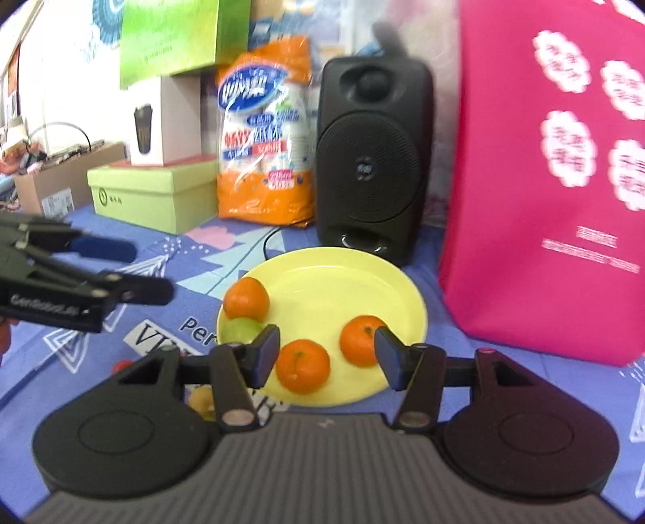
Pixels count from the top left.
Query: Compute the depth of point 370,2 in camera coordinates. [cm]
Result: about 30 cm
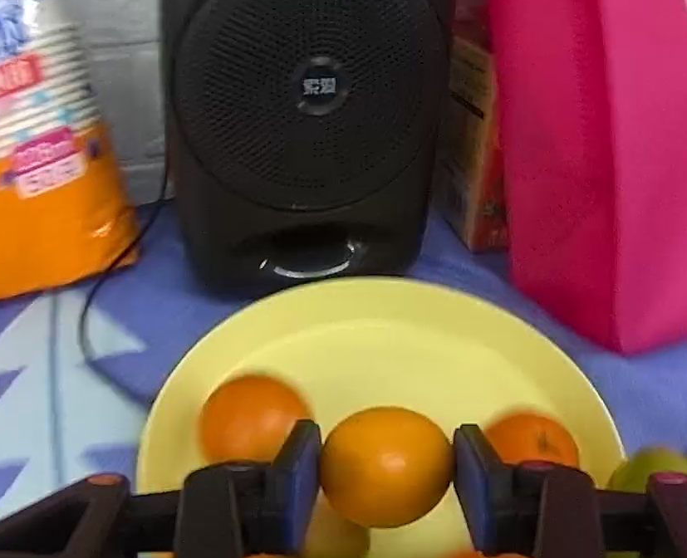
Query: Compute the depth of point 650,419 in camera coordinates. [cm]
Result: about 27 cm
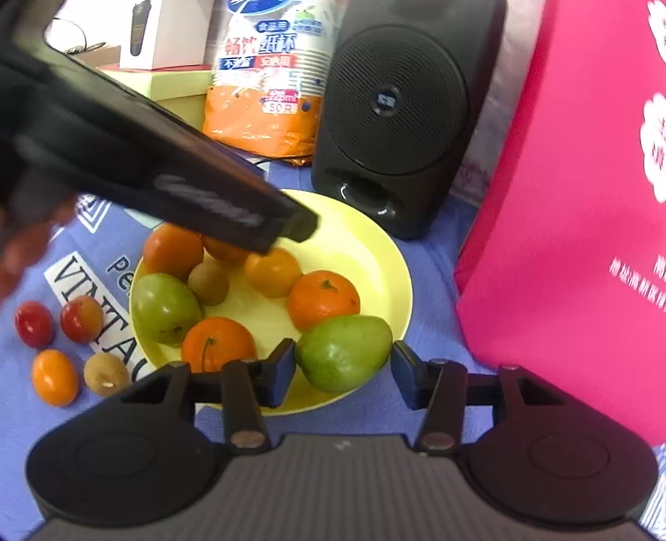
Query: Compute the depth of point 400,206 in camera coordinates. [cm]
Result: about 26 cm
